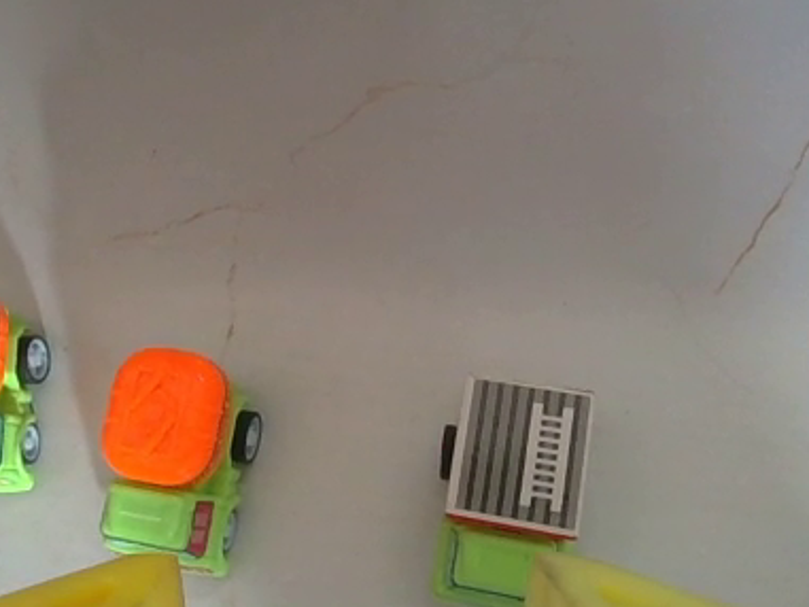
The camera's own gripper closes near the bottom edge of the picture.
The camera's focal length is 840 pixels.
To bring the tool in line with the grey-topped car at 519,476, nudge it right.
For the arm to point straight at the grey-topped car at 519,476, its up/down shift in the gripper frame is 3.2 centimetres down.
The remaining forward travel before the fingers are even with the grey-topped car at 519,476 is 6.1 centimetres.
